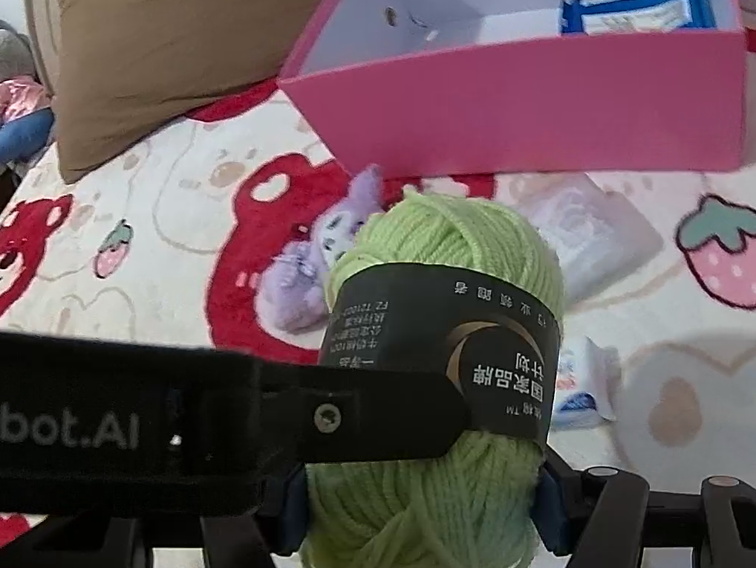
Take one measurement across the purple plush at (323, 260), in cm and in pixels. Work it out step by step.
True size ≈ 10.2 cm
Endpoints: (271, 322), (381, 192)
Apparent size = √((381 − 271)² + (322 − 192)²) = 170 px
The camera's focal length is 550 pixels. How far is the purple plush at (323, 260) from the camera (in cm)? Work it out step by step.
Depth = focal length × true size ÷ apparent size = 550 × 10.2 ÷ 170 = 33.0 cm
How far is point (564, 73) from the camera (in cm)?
24.1
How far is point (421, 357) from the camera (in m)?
0.110
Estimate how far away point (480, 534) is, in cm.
10.3
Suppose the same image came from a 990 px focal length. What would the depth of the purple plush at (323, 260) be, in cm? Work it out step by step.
Depth = focal length × true size ÷ apparent size = 990 × 10.2 ÷ 170 = 59.4 cm
